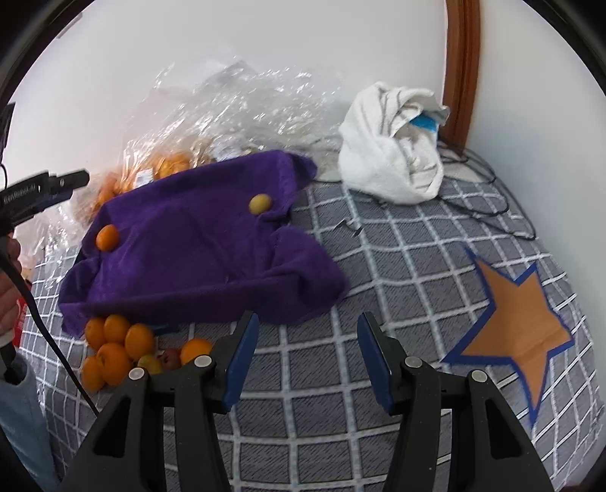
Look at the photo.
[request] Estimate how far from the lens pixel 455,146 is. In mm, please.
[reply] roughly 388 mm
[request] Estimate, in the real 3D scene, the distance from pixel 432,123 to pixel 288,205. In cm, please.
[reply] roughly 28.2 cm
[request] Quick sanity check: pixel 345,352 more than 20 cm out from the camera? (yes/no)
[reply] no
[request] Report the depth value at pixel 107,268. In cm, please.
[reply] roughly 23.4 cm
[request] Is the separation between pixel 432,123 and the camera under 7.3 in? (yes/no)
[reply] no
